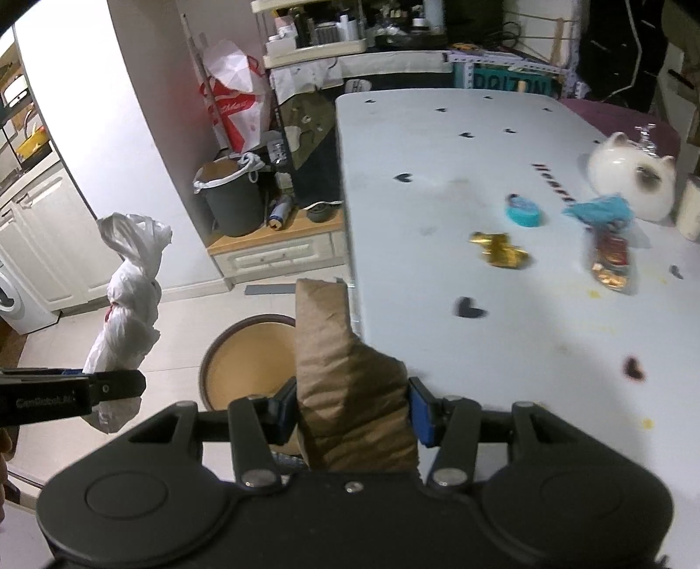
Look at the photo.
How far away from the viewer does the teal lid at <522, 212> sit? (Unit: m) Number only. 0.377
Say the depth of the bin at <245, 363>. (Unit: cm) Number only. 68.5
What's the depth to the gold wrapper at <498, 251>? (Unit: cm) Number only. 33.9
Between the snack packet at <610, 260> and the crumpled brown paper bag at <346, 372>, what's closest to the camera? crumpled brown paper bag
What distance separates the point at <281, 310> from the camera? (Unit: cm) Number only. 129.4
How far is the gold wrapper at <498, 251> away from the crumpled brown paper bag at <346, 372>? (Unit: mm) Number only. 290
